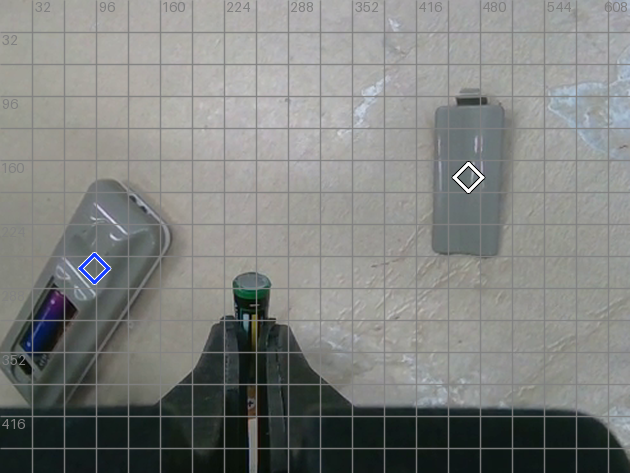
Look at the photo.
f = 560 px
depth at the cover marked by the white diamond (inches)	8.0
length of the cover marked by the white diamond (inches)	2.4
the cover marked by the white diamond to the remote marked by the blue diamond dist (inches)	6.8
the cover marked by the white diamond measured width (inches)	0.9
